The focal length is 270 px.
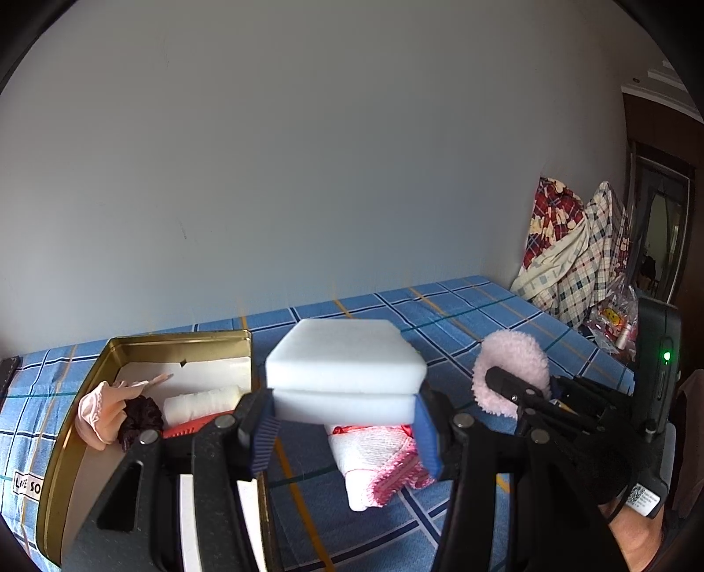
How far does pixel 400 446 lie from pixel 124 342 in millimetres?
312

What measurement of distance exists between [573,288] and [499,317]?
45.0 cm

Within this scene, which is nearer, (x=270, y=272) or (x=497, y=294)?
(x=270, y=272)

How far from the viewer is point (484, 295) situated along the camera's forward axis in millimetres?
469

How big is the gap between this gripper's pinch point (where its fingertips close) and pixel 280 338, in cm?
22.9

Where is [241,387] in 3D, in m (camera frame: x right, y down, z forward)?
(-0.106, 0.091, 0.250)

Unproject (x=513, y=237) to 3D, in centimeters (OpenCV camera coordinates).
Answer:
(44.4, -16.1, 59.8)

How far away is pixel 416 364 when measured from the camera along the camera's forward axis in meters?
0.095

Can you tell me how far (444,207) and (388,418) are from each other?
0.464 metres

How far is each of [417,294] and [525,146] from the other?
491 millimetres

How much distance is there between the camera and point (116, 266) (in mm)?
271

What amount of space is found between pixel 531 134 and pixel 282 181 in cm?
63.6

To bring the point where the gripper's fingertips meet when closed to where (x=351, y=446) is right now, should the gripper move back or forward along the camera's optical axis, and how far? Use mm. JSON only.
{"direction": "forward", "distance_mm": 40}

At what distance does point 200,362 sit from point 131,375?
9.5cm

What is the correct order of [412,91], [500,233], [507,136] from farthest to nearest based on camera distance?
[500,233] > [507,136] > [412,91]

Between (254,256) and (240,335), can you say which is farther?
(254,256)

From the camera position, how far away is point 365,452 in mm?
159

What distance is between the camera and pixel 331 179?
35.7 centimetres

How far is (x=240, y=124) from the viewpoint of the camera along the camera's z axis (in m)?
0.271

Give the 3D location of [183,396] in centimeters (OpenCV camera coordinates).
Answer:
(-14.4, 8.7, 19.8)

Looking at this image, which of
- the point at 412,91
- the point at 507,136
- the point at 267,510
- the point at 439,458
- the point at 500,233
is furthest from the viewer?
the point at 500,233

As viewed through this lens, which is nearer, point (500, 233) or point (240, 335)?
point (240, 335)

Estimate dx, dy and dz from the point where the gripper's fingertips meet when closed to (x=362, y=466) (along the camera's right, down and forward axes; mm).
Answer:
(11, 72, 17)

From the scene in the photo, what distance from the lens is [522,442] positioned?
65 mm

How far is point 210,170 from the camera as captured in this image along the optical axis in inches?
11.13

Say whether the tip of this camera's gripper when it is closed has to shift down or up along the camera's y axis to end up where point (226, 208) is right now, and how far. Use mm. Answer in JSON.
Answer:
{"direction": "up", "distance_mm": 152}

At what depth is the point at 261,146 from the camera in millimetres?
297
